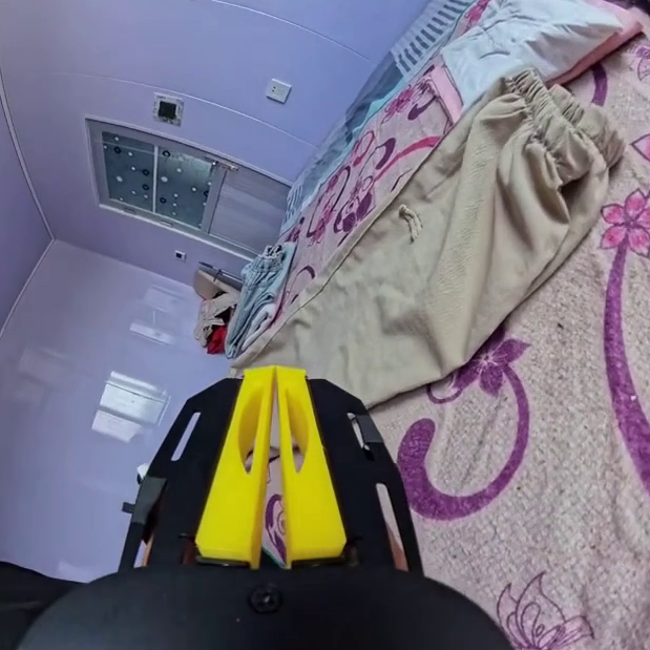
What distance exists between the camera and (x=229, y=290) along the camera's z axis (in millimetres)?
2478

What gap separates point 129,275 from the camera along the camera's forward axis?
252.9 cm

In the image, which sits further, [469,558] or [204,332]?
[204,332]

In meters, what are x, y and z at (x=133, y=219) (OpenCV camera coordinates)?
(-1.474, -0.900, 1.986)

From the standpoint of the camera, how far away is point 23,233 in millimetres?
1689

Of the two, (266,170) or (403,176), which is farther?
(266,170)

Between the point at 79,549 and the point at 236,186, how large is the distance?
123.89 inches

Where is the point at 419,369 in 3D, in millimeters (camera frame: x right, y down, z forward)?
(86, 38, 263)

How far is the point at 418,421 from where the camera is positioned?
0.243 m

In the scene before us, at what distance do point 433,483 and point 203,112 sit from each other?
1.730 meters

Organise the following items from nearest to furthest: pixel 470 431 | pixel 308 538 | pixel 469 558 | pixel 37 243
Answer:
pixel 308 538 → pixel 469 558 → pixel 470 431 → pixel 37 243

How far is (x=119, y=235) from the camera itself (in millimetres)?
2170

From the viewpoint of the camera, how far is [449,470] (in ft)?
0.616

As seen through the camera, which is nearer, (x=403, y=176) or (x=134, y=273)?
(x=403, y=176)

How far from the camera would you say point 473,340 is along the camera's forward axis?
0.729 feet

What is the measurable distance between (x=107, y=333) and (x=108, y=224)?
3.307 feet

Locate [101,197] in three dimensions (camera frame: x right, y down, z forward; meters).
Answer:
(-1.667, -1.073, 1.783)

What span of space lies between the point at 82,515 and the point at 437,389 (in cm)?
292.3

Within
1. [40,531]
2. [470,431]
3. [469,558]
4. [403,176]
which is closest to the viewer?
[469,558]

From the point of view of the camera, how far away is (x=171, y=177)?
164.6cm

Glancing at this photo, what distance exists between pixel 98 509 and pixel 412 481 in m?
2.835

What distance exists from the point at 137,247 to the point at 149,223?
0.440 m

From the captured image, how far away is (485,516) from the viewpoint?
145mm
